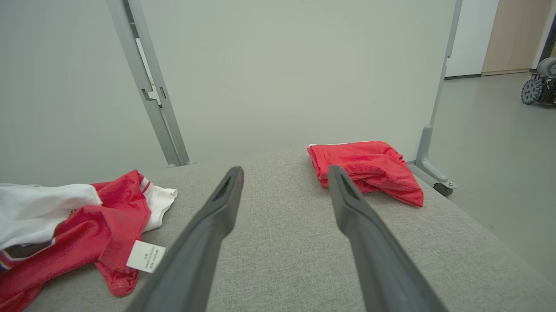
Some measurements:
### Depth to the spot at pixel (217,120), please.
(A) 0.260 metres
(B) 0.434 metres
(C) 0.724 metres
C

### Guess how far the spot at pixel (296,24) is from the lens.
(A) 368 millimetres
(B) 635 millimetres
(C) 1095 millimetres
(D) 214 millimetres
B

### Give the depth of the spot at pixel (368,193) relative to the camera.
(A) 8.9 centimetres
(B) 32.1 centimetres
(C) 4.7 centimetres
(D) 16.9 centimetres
B

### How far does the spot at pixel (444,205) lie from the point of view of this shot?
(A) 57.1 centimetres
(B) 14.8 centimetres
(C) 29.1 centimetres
C

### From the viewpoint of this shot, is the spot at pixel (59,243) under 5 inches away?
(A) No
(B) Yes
A

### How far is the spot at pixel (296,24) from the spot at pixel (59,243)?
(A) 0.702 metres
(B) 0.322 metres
A

